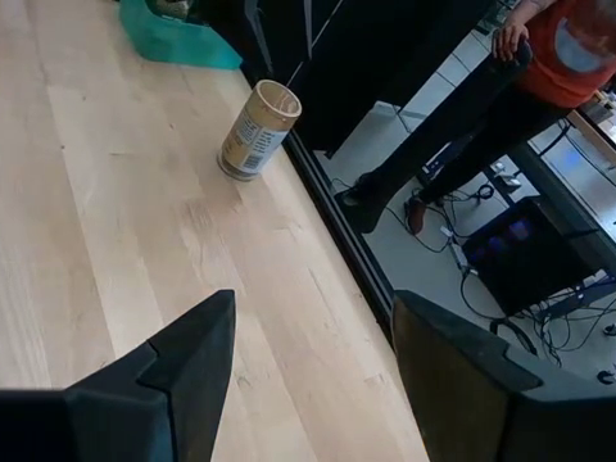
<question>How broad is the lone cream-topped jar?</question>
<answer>0.057m</answer>
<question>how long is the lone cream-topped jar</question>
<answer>0.124m</answer>
